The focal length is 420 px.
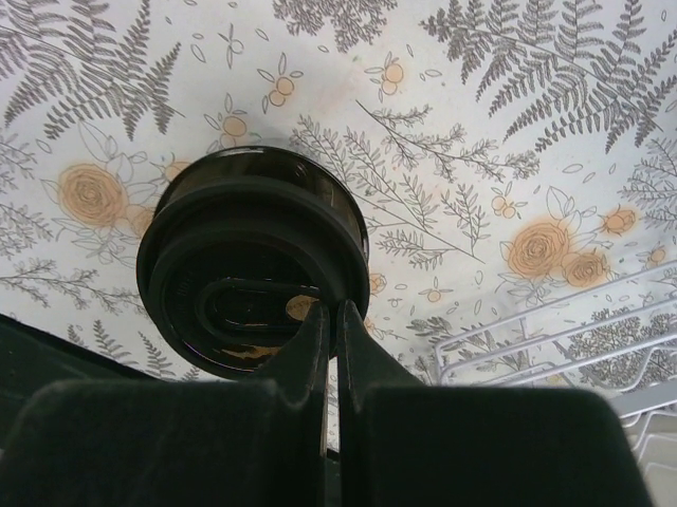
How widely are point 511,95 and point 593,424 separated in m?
0.246

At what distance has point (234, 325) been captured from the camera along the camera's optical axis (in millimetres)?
165

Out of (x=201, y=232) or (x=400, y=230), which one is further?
(x=400, y=230)

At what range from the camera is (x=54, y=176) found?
24.4 centimetres

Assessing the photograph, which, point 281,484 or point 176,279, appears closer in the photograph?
point 281,484

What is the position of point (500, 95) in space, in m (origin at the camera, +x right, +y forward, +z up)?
(0.093, 0.238, 0.094)

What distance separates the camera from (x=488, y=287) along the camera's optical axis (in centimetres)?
29.5

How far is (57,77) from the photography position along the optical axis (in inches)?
8.72

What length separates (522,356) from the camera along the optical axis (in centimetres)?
32.4

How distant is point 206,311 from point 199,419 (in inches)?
5.21

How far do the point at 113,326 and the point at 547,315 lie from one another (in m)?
0.316

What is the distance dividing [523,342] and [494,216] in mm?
112

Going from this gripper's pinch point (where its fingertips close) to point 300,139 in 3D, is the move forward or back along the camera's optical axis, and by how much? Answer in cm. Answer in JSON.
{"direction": "forward", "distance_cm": 9.4}

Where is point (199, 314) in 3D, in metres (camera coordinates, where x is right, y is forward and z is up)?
(-0.053, 0.158, -0.021)

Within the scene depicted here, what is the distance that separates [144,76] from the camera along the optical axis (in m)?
0.224

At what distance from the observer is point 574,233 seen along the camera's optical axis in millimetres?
280

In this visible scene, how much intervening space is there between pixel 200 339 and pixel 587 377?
0.319 metres

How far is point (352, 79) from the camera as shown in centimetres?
23.0

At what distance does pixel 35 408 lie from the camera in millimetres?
34

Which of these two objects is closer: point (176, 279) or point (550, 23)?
point (176, 279)

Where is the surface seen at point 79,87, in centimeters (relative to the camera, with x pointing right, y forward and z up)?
(-14.1, 22.4, 9.3)

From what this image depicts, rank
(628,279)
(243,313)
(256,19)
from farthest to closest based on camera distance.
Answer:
(628,279), (256,19), (243,313)

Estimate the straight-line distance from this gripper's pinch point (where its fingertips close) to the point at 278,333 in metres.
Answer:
0.029

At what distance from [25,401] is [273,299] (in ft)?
0.940

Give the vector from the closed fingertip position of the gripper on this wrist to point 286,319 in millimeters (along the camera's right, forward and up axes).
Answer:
(-19, 14, -5)

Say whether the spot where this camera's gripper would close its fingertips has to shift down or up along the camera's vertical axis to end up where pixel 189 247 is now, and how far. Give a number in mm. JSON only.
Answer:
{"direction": "up", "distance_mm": 23}

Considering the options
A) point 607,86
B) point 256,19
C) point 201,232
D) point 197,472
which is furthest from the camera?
point 607,86
